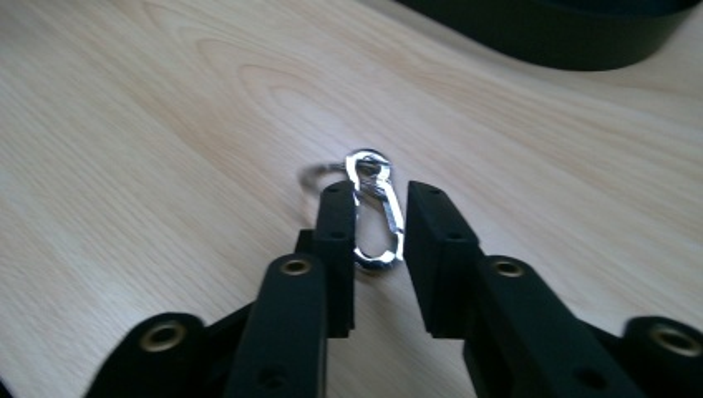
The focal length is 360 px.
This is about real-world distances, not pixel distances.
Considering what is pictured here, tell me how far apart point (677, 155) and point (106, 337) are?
0.761 ft

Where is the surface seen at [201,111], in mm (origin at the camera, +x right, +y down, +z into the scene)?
(-65, -39, 158)

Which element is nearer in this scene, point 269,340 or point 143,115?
point 269,340

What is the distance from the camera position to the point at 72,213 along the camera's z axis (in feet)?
0.435

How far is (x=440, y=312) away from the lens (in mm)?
78

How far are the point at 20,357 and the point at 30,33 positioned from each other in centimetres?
15.9

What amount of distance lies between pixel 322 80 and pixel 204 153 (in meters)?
0.064

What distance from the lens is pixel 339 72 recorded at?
0.566 feet

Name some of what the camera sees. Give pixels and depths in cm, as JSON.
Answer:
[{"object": "silver carabiner clip", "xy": [375, 218], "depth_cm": 13.5}]

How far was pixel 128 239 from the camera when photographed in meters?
0.128

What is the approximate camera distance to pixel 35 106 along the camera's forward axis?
0.156 meters

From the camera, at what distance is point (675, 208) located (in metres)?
0.143

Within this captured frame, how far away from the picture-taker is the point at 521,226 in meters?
0.137

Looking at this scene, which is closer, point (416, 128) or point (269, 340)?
point (269, 340)

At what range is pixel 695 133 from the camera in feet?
0.532

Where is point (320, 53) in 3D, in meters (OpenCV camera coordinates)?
(-0.014, -0.073, 0.178)

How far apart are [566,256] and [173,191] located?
0.492 ft

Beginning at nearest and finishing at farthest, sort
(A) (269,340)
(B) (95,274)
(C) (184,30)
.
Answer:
(A) (269,340) < (B) (95,274) < (C) (184,30)
